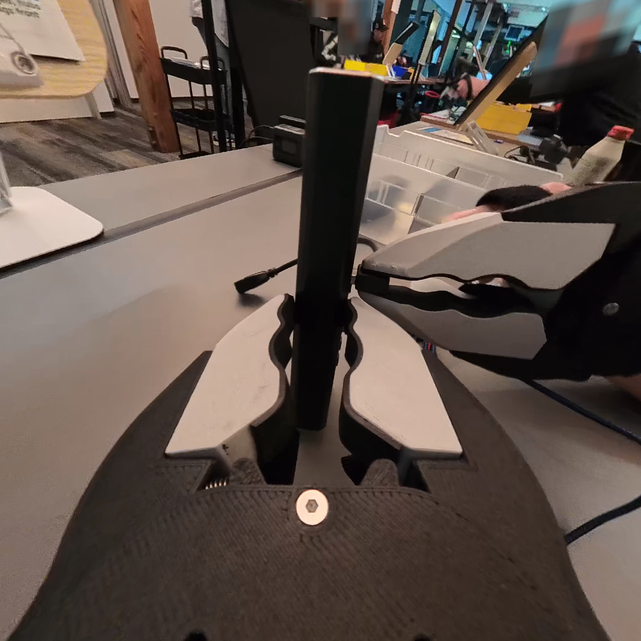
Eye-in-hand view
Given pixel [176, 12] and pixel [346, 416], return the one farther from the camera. Pixel [176, 12]
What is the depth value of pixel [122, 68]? 335.6 centimeters
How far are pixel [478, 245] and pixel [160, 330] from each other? 22.3 centimeters
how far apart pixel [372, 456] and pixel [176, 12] 576.8 centimeters
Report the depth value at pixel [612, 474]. 18.5 centimeters
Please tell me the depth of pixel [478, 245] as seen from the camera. 10.6 centimeters
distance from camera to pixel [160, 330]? 21.5 centimeters
